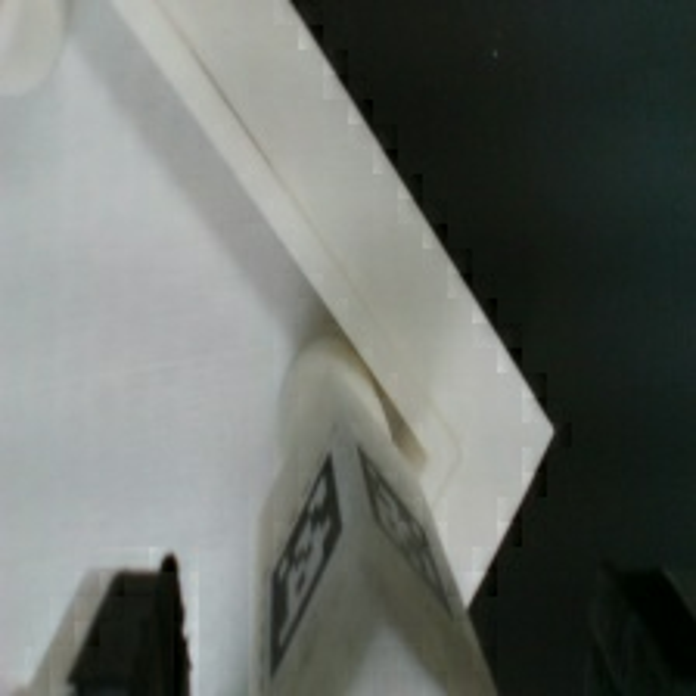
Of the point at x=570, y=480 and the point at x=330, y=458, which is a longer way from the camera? point at x=570, y=480
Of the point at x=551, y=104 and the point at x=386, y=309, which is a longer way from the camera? point at x=551, y=104
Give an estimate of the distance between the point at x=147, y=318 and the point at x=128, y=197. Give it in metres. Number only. 0.021
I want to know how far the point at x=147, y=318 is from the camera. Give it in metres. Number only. 0.149
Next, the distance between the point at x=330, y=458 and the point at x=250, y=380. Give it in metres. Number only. 0.061
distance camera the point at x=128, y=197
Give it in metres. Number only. 0.143
